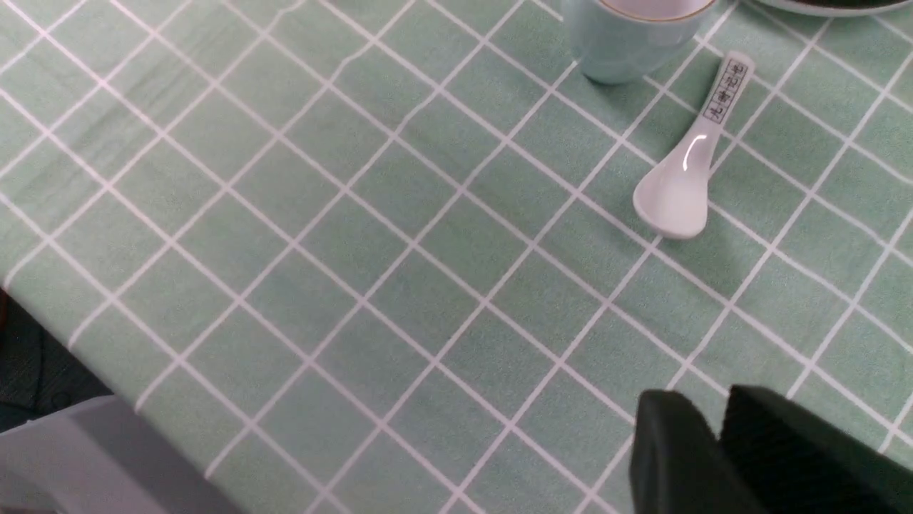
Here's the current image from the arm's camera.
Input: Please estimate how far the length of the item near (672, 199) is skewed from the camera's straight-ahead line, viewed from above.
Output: 36 deg.
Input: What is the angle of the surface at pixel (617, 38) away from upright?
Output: 8 deg.
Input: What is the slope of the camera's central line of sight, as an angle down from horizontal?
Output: 73 deg.
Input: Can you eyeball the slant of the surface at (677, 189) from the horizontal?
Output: 22 deg.
